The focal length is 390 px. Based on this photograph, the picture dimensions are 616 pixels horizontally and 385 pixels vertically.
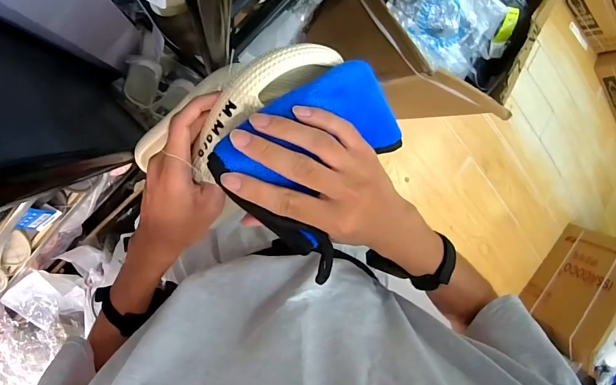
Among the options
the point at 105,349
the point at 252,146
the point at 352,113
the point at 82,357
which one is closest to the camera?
the point at 252,146

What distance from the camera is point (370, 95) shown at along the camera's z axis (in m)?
0.305

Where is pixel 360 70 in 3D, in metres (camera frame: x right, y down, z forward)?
(0.045, -0.096, 0.300)

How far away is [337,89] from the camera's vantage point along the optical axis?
0.957 feet

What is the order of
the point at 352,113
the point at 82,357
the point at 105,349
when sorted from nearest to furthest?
the point at 352,113
the point at 82,357
the point at 105,349

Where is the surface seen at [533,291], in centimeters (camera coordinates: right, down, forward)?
(135.2, 61.1, 195.0)

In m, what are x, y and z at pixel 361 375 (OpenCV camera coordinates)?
(0.050, 0.148, 0.288)

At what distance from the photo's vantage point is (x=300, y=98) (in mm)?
289

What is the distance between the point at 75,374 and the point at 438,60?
937 mm

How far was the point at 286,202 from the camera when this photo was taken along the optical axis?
0.920 ft

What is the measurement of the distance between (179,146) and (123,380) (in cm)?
19.6

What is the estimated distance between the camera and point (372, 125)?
12.27 inches

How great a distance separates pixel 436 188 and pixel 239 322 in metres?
1.546

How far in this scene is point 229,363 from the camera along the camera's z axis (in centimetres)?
28.6

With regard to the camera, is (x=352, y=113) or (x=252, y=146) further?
(x=352, y=113)

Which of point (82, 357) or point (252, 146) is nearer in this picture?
point (252, 146)

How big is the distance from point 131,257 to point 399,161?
149.7cm

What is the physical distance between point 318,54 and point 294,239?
0.150 m

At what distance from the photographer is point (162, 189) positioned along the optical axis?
30.9 centimetres

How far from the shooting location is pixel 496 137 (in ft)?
5.935

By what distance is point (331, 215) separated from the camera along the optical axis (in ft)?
0.935

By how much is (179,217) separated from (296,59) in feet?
0.556
